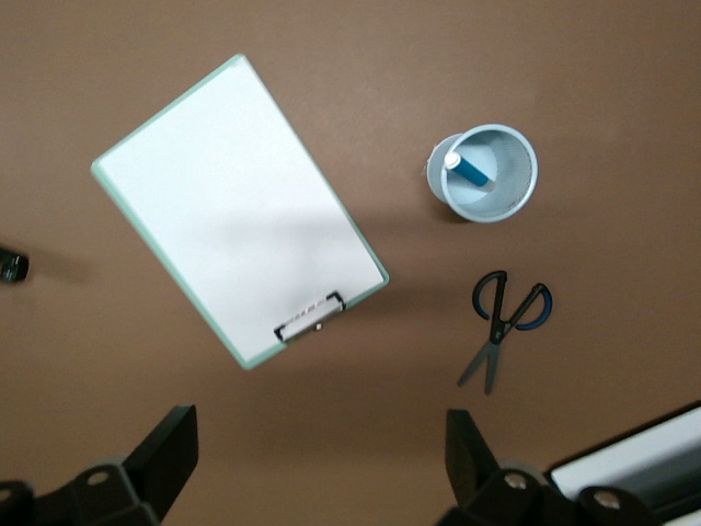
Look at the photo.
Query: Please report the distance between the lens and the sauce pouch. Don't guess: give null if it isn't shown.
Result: null
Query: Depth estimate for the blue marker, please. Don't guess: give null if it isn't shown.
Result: 40.9 centimetres
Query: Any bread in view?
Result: no
